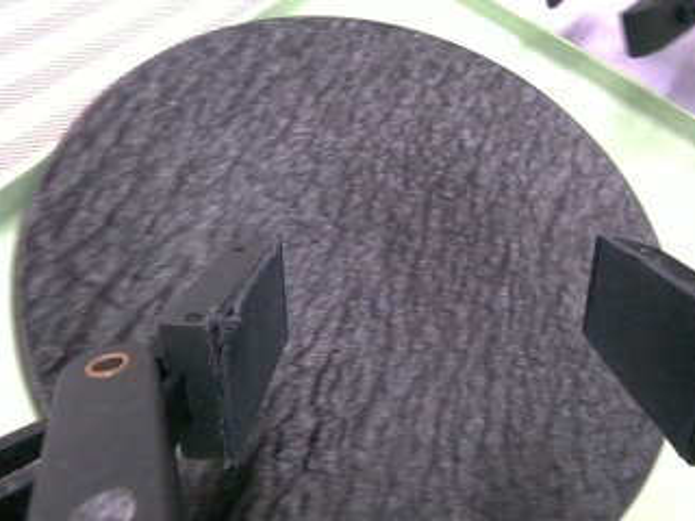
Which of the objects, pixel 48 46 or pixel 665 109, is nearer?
pixel 48 46

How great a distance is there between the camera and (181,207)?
15.5 centimetres

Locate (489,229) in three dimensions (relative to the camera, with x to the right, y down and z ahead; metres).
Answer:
(0.053, -0.012, 0.171)

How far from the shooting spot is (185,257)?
147mm

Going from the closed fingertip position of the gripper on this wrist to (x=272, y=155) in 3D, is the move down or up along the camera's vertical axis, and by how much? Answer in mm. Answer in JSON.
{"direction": "up", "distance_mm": 44}

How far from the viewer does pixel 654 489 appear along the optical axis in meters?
0.146

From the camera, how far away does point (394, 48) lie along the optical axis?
0.638ft

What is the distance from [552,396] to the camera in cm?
13.9

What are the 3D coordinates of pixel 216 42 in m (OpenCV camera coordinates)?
(-0.049, -0.082, 0.180)

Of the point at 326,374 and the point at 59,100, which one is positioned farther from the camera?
the point at 59,100

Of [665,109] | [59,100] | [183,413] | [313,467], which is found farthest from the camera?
[665,109]

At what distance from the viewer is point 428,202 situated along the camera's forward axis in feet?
0.574

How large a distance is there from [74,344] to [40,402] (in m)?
0.016

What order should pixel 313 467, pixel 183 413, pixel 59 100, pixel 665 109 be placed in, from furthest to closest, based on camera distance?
pixel 665 109, pixel 59 100, pixel 313 467, pixel 183 413

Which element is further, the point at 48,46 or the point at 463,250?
the point at 48,46

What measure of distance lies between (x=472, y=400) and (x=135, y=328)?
0.318 ft

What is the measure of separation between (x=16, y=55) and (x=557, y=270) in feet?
0.741

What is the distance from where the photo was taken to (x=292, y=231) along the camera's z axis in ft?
0.531

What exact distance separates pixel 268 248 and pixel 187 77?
108 millimetres

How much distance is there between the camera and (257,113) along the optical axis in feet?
0.578

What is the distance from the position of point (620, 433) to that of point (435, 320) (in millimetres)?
64

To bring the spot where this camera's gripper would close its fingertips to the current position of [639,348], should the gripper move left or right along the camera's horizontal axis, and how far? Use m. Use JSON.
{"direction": "right", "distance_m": 0.035}

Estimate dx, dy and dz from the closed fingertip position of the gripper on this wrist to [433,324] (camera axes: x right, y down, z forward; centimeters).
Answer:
(0.8, 1.4, 3.9)

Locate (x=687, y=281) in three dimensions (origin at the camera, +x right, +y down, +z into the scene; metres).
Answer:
(0.057, 0.003, 0.074)

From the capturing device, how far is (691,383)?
0.070 metres

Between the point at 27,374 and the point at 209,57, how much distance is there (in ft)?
0.397

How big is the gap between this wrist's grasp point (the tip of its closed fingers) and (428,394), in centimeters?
4.3
